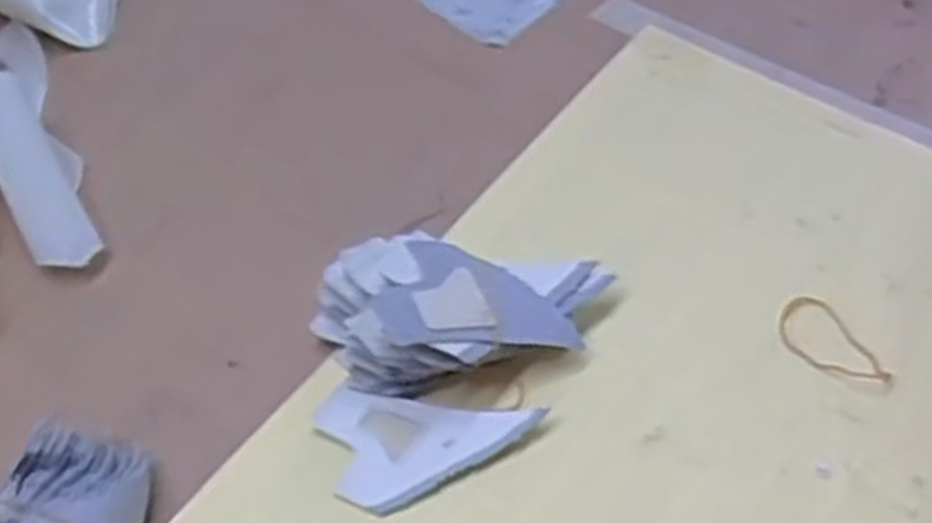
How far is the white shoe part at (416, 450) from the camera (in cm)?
43.9
